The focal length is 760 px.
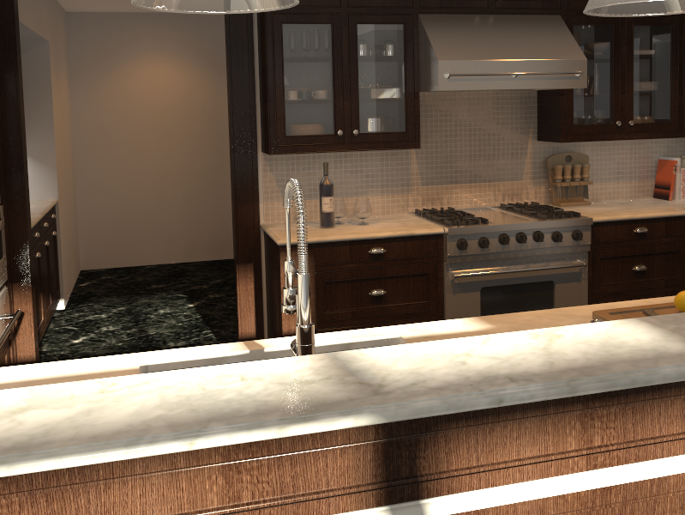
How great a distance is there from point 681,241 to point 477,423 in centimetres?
376

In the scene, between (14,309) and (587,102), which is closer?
(14,309)

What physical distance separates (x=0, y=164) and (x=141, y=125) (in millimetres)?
3747

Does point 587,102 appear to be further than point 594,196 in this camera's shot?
No

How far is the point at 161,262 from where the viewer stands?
26.2ft

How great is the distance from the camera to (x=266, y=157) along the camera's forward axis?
4523mm

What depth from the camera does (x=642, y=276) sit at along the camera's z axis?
4638mm

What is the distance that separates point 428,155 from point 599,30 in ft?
4.37

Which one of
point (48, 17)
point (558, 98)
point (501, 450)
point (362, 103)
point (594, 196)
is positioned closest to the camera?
point (501, 450)

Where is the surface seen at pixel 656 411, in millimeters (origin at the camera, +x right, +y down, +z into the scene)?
(610, 297, 1507)

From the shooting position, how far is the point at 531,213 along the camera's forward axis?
464cm

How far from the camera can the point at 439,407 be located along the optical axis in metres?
1.36

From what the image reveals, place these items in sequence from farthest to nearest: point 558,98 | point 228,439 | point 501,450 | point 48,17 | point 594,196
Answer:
point 48,17, point 594,196, point 558,98, point 501,450, point 228,439

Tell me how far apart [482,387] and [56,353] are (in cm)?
441

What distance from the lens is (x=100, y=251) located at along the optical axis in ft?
25.7

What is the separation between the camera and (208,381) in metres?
1.48

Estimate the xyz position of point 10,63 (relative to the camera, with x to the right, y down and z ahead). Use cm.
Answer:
(-182, -105, 408)

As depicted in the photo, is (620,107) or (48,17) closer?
(620,107)

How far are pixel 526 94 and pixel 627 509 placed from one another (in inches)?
147

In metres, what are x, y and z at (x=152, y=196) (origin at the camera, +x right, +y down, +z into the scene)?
(-1.97, -0.63, 7.84)

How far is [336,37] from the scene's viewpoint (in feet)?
13.8

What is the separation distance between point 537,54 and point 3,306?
3.19 meters

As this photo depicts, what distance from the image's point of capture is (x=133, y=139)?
769 cm
